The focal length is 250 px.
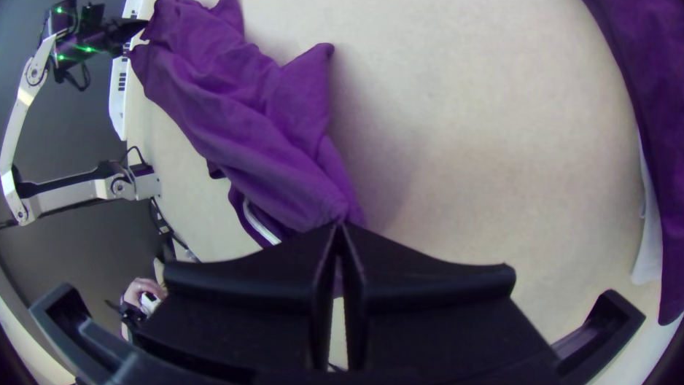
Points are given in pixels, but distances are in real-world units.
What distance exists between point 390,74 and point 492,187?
0.120 metres

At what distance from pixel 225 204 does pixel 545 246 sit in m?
0.372

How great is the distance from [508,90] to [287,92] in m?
0.172

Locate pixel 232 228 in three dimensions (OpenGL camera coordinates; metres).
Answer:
(-0.156, -0.055, -0.333)

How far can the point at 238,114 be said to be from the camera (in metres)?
0.194

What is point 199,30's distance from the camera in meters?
0.223

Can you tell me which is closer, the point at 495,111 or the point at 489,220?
the point at 495,111

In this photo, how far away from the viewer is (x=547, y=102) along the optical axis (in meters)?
0.127

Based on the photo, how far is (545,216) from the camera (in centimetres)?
15.0

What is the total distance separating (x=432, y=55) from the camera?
159mm

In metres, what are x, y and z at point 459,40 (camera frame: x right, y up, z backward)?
(0.088, 0.110, -0.145)

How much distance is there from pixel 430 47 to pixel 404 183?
0.110m

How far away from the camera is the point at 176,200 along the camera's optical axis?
414 millimetres

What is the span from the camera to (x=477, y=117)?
15.7 centimetres

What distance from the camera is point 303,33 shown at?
20.0 centimetres

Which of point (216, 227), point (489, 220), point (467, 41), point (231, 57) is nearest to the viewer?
point (467, 41)

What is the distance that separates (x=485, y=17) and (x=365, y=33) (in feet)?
0.329

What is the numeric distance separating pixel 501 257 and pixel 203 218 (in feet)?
1.343

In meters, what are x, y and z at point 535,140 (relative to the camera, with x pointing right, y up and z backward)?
(0.142, 0.033, -0.140)

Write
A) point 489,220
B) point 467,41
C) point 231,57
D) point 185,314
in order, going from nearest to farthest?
1. point 185,314
2. point 467,41
3. point 489,220
4. point 231,57

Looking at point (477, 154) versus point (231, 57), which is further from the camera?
point (231, 57)

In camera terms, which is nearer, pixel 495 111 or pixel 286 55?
pixel 495 111

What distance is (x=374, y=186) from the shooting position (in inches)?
8.37
